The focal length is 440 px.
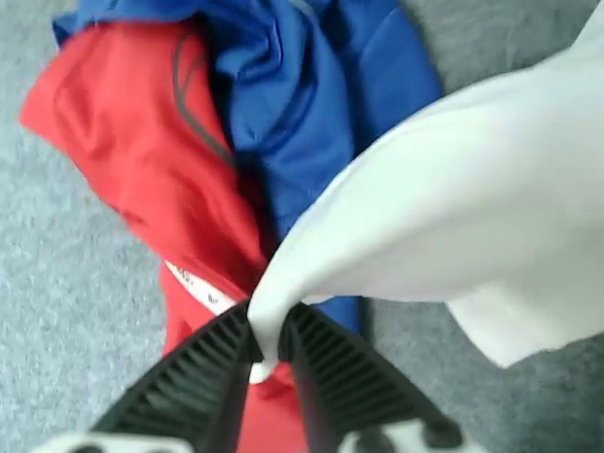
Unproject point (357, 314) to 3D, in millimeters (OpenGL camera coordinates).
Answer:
(28, -44, -219)

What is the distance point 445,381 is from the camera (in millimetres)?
217

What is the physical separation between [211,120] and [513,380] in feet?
0.599

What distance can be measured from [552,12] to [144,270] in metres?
0.265

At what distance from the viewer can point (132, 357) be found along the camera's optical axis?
278 millimetres

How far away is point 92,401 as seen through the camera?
28.6 centimetres

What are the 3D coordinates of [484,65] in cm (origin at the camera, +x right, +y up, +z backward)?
(9.1, 8.0, -22.1)

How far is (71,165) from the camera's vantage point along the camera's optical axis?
0.989 feet

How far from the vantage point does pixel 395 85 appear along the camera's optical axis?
0.215 metres

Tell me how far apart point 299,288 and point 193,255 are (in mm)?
72

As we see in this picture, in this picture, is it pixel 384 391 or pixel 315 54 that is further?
pixel 315 54

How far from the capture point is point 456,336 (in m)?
0.217

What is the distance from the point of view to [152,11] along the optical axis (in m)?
0.199

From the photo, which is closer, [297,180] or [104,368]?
[297,180]

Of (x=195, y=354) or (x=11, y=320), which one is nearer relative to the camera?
(x=195, y=354)

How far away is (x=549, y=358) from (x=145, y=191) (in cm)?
19.7

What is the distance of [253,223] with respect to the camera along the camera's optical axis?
7.74 inches

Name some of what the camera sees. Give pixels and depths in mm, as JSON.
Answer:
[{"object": "red shirt", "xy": [127, 159], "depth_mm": 197}]
